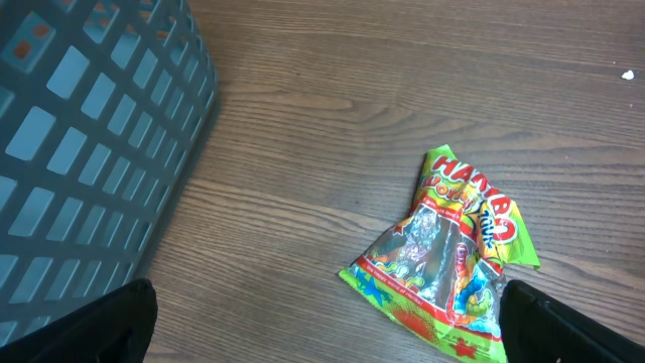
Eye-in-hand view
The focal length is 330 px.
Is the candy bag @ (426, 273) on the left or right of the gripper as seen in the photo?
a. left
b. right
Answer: b
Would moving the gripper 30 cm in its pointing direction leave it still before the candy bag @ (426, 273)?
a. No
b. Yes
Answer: a
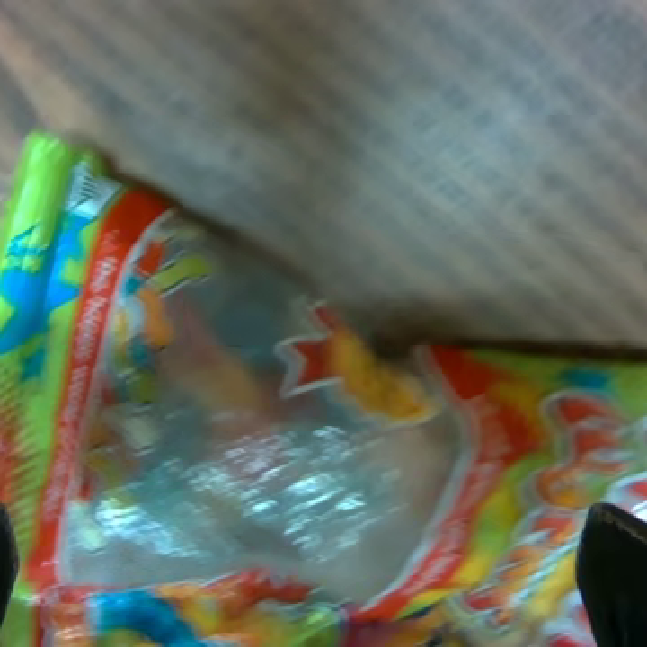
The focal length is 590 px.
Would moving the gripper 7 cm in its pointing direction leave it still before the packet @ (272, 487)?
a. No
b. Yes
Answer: a
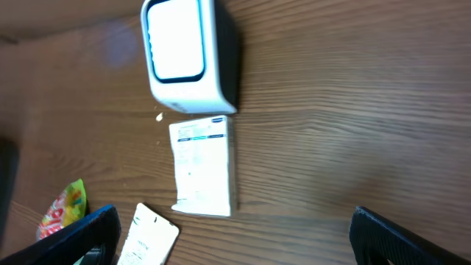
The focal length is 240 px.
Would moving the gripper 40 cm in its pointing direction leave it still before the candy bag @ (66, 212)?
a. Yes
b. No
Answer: b
